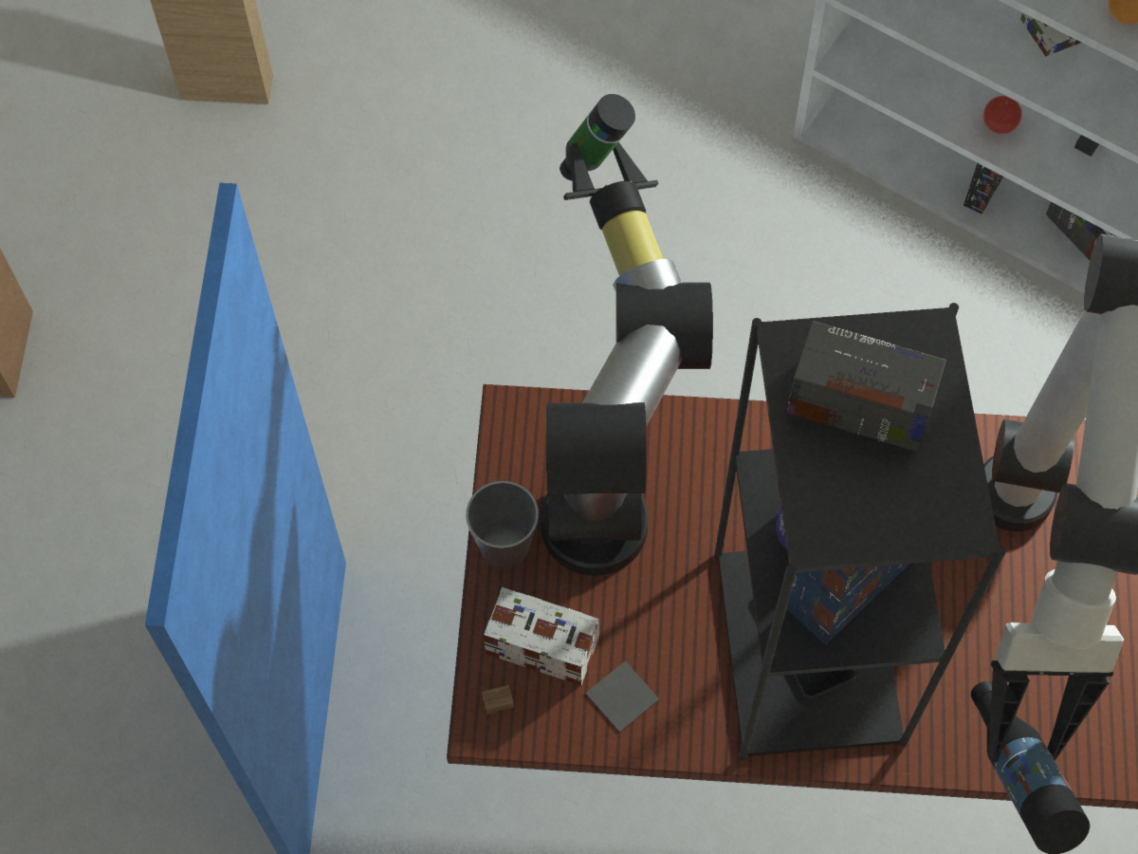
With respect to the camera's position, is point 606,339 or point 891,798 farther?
point 606,339

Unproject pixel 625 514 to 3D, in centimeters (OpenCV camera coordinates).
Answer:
(6.9, 10.7, 244.8)

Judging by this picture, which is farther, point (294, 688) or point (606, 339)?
point (606, 339)

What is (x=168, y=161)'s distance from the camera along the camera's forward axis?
3673 mm

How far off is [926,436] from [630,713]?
0.689 metres

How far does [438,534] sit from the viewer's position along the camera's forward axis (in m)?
3.355

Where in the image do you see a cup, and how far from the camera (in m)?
[503,522], 2.575 m

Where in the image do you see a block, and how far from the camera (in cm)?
(497, 699), 246.4 cm

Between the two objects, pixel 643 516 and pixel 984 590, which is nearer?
pixel 984 590

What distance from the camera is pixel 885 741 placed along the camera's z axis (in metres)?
2.444

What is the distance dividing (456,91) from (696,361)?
1481 mm

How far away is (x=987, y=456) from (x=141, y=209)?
1719mm

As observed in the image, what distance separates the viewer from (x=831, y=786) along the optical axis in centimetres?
244.9

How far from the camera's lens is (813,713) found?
8.071 ft

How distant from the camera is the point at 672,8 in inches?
150.20

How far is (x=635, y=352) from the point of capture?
92.84 inches

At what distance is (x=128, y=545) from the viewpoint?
3.350 meters

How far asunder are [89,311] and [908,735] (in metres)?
1.784

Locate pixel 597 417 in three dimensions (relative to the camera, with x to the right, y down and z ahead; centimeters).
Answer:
(3.3, -1.0, 228.4)
